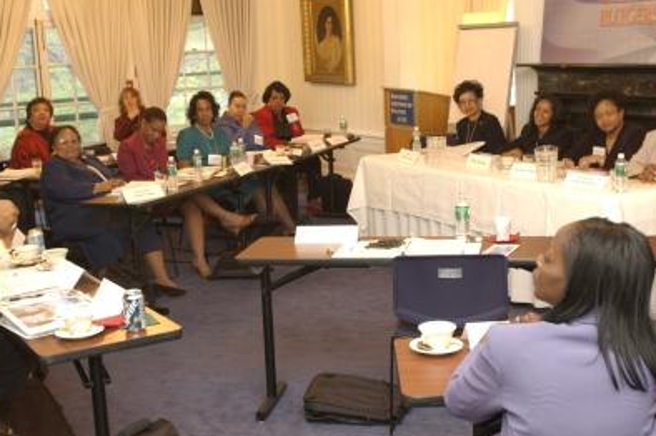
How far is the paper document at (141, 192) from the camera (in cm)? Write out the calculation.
Opposite edges: (119, 194), (165, 187)
Real size ≈ 31.1 cm
Size in the image = √((165 - 119)² + (194 - 187)²) = 47 px
Focal length ≈ 950 px
Distance = focal length · real size / size in the image = 950 · 31.1 / 47 = 628.6 cm
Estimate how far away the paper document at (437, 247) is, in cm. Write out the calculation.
Opposite edges: (404, 246), (482, 246)
Real size ≈ 35.4 cm
Size in the image = 482 - 404 = 78 px
Distance = focal length · real size / size in the image = 950 · 35.4 / 78 = 431.2 cm
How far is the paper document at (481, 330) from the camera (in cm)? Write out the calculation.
Opposite edges: (469, 348), (500, 322)
Real size ≈ 13.2 cm
Size in the image = √((500 - 469)² + (348 - 322)²) = 40 px
Distance = focal length · real size / size in the image = 950 · 13.2 / 40 = 313.5 cm
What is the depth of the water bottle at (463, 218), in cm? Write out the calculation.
Opposite edges: (462, 191), (462, 240)
Real size ≈ 23.3 cm
Size in the image = 240 - 191 = 49 px
Distance = focal length · real size / size in the image = 950 · 23.3 / 49 = 451.7 cm
